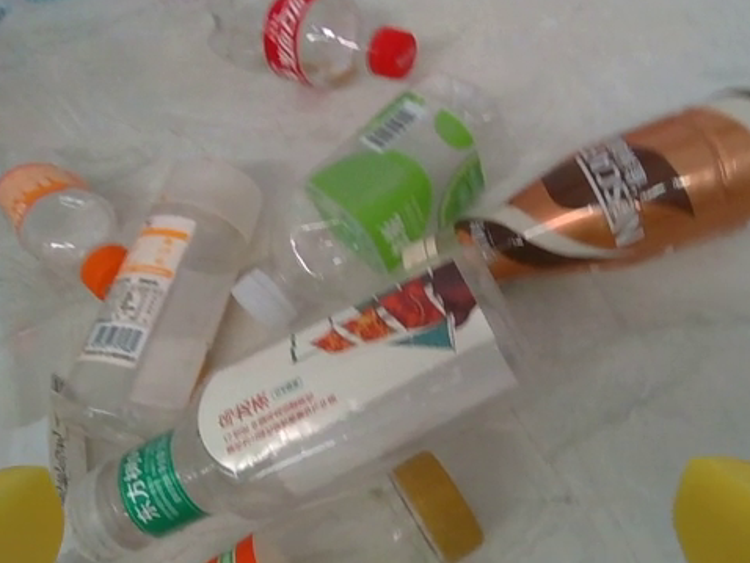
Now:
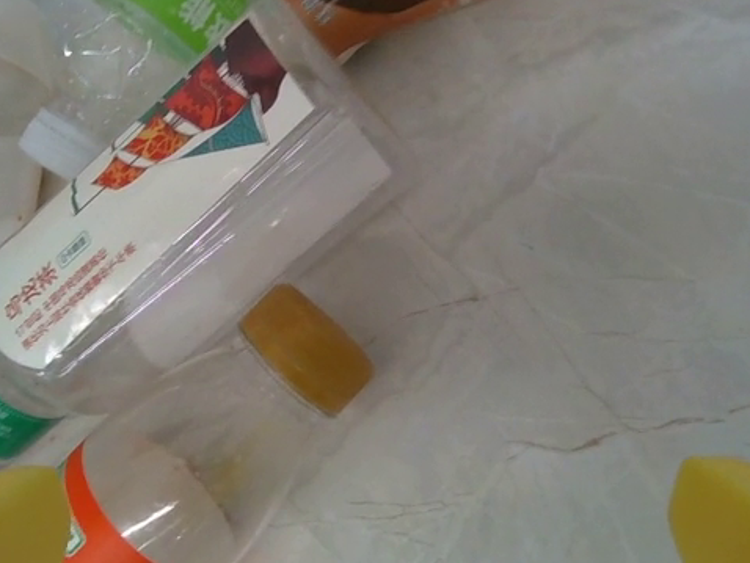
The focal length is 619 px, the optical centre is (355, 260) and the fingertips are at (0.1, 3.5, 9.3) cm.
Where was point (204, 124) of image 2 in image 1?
[408, 324]
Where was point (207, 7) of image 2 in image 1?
[399, 227]
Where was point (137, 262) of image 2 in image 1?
[335, 410]
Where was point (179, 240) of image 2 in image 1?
[371, 402]
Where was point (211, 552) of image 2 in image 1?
out of view
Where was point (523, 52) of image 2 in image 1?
[630, 317]
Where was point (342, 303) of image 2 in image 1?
[459, 476]
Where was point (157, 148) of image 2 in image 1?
[368, 332]
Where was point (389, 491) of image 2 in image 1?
out of view
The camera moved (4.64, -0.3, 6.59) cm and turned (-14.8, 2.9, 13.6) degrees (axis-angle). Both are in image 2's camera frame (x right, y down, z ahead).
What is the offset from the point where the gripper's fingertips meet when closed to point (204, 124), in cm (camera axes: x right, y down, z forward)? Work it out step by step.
Match in image 1: (408, 324)
Lens distortion: small
With the camera's turn undone = (408, 324) rotated by (14.8, -2.9, -13.6) degrees = (372, 154)
Disparity in x = 372 - 204 = 168 px
Pixels from centre = 372 - 355 = 17 px
Depth = (focal length * move right - pixels from centre * move ahead) / disparity = (619 * 4.64 - 17 * 6.59) / 168 = (2872.16 - 112.03) / 168 = 2760.13 / 168 = 16.4 cm
Right of the camera = (x - centre x) * depth / focal length = (204 - 355) * 16.4 / 619 = -4.0 cm
Down from the camera = (y - centre y) * depth / focal length = (124 - 260) * 16.4 / 619 = -3.6 cm
From the fingertips = (right, down, depth) - fingertips = (-4.0, -3.6, 16.4) - (0.1, 3.5, 9.3) = (-4.1, -7.1, 7.1) cm
Between the fingers? no
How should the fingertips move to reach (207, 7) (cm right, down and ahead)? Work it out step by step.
Match in image 1: (399, 227)
Lens distortion: small
With the camera's turn undone = (399, 227) rotated by (14.8, -2.9, -13.6) degrees = (340, 56)
Disparity in x = 340 - 207 = 133 px
Pixels from centre = 340 - 355 = -15 px
Depth = (focal length * move right - pixels from centre * move ahead) / disparity = (619 * 4.64 - (-15) * 6.59) / 133 = (2872.16 - (-98.85)) / 133 = 2971.01 / 133 = 22.3 cm
Right of the camera = (x - centre x) * depth / focal length = (207 - 355) * 22.3 / 619 = -5.3 cm
Down from the camera = (y - centre y) * depth / focal length = (7 - 260) * 22.3 / 619 = -9.1 cm
From the fingertips = (right, down, depth) - fingertips = (-5.3, -9.1, 22.3) - (0.1, 3.5, 9.3) = (-5.4, -12.6, 13.0) cm
Between the fingers? no
